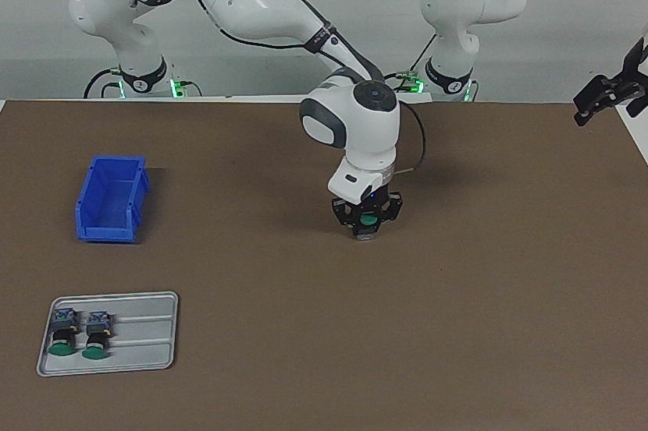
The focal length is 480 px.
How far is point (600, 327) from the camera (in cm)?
90.5
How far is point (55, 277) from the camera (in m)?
0.945
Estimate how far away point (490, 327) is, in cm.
89.9
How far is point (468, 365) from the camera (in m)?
0.860
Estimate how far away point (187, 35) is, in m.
1.800
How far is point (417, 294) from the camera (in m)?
0.940
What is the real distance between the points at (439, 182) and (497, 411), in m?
0.490
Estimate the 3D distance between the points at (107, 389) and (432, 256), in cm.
66.0
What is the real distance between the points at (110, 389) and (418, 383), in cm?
53.3
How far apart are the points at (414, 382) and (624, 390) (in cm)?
36.6
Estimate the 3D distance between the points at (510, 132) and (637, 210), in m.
0.321
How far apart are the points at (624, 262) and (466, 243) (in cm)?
32.4
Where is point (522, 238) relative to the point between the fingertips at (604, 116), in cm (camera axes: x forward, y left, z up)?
23.1, 2.4, -22.0
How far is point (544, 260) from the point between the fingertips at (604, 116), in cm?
33.4
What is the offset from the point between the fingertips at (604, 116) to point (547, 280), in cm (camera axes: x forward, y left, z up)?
17.8, -0.1, -29.8
